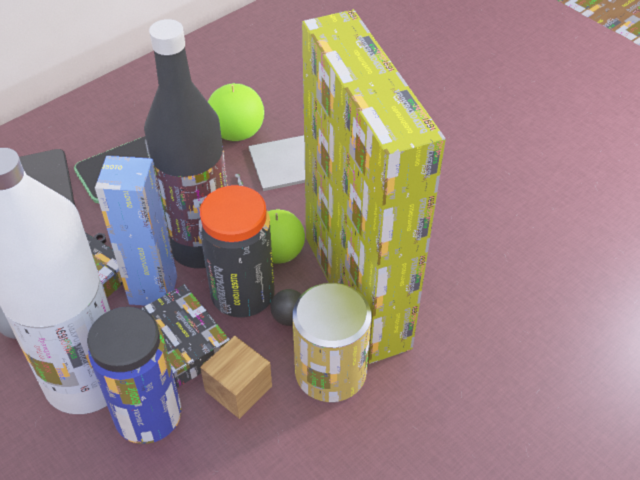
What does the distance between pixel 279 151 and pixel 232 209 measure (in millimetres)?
268

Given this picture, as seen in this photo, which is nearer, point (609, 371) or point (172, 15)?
point (609, 371)

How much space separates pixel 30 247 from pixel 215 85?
0.566 meters

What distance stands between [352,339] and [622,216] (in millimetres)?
433

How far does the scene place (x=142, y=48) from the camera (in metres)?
1.412

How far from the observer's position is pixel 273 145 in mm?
1085

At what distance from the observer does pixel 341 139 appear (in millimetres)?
745

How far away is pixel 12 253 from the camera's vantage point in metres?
0.656

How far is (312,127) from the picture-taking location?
82.5 centimetres

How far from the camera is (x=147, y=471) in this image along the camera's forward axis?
0.800 meters

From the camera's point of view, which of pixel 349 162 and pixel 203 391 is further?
pixel 203 391

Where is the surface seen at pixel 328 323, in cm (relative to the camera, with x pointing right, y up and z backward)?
(0.8, -7.8, -77.8)

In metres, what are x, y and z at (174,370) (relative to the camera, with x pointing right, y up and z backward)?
(-0.146, -0.131, -0.838)

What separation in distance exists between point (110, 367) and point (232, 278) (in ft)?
0.600

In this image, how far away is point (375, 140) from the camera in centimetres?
66.0

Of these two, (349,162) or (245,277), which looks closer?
(349,162)

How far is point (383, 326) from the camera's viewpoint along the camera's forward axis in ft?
2.730

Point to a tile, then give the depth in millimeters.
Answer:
[279,162], 1064 millimeters
